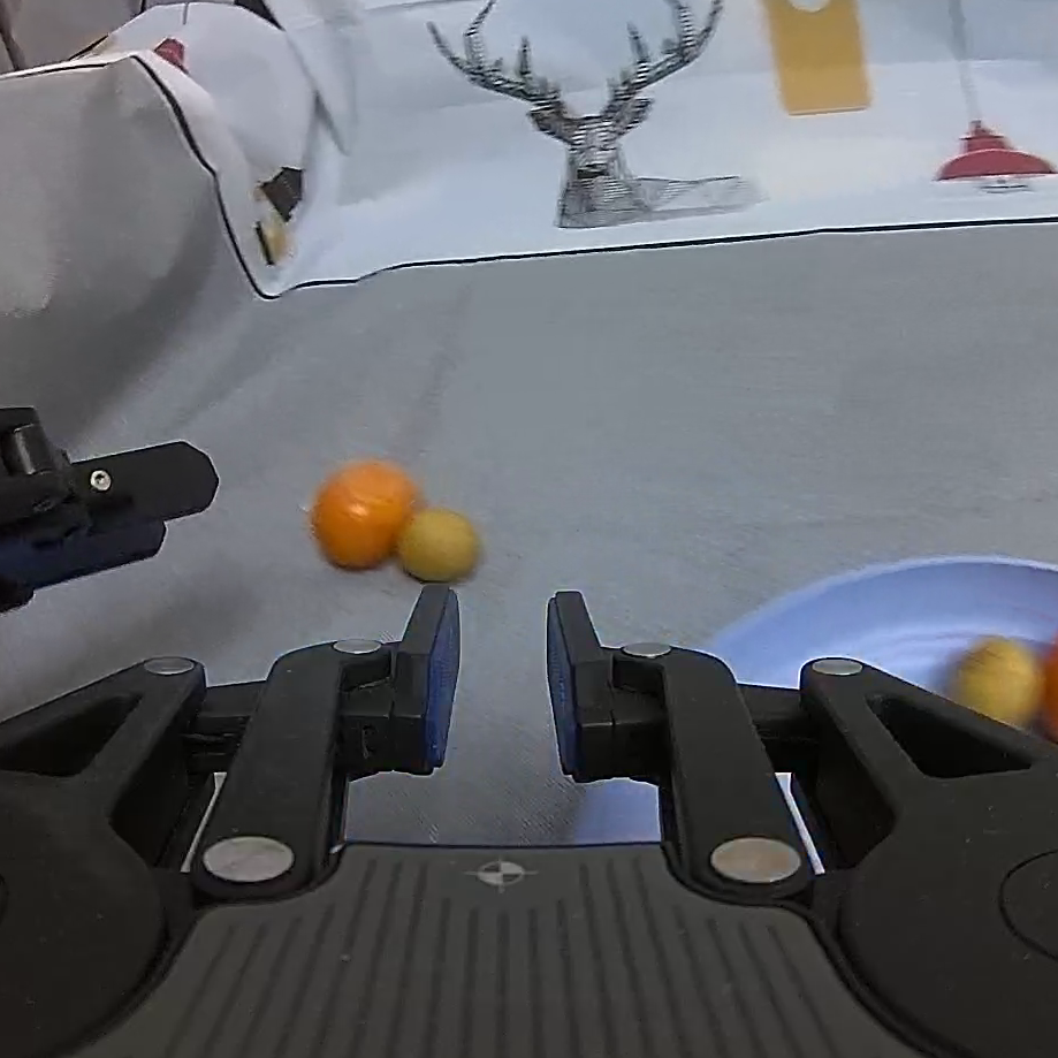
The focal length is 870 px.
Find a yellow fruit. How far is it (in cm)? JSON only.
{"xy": [436, 542], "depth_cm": 29.7}
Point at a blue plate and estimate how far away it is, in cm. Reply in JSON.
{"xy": [859, 615], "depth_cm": 23.1}
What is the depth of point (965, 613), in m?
0.22
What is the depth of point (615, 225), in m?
0.50
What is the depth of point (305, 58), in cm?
55.5
